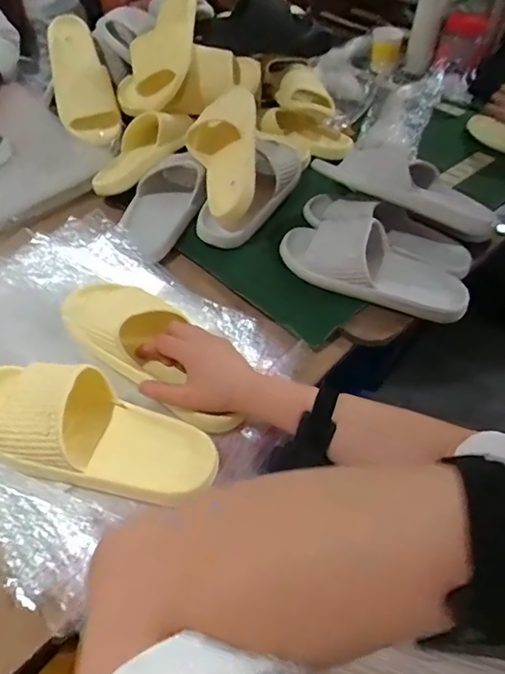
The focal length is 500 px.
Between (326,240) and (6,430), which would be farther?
(326,240)

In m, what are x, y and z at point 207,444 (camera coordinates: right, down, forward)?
(-0.045, 0.110, 0.514)

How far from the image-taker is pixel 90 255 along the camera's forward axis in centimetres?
69.7

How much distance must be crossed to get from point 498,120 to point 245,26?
556 mm

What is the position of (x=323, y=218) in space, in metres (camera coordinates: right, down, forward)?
(0.111, -0.185, 0.787)

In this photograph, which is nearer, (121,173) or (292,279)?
(292,279)

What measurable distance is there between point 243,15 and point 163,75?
25.4cm

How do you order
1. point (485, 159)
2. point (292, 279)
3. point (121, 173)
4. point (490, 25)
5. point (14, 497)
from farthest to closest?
point (490, 25), point (485, 159), point (121, 173), point (292, 279), point (14, 497)

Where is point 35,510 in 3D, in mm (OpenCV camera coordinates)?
(-204, 164, 475)

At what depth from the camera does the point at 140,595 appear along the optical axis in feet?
0.62

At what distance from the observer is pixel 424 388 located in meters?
1.45

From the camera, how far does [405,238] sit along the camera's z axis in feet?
2.52

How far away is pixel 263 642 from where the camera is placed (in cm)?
18.3

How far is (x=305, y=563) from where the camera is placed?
192 millimetres

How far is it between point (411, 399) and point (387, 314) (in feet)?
2.82

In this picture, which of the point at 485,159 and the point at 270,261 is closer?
the point at 270,261

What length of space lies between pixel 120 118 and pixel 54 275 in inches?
16.20

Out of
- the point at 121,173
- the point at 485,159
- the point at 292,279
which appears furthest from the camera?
the point at 485,159

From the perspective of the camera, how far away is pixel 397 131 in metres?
1.04

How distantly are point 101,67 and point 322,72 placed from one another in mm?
630

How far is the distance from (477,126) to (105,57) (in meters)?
0.79

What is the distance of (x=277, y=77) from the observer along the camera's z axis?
3.391 feet

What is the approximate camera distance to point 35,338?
1.972 ft
